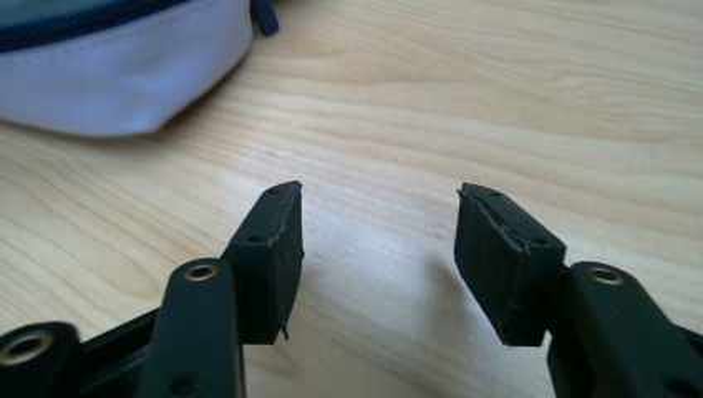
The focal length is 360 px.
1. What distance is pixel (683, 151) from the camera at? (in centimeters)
About 13.9 centimeters.
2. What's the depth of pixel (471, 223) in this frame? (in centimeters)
The depth is 8.8 centimeters.
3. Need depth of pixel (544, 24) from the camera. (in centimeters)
Pixel (544, 24) sits about 18.4 centimeters away.
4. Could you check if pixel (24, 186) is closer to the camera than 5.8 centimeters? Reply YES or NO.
NO
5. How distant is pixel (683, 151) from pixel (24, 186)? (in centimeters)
Roughly 25.0 centimeters in a straight line.
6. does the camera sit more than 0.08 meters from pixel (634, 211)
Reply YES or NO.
YES
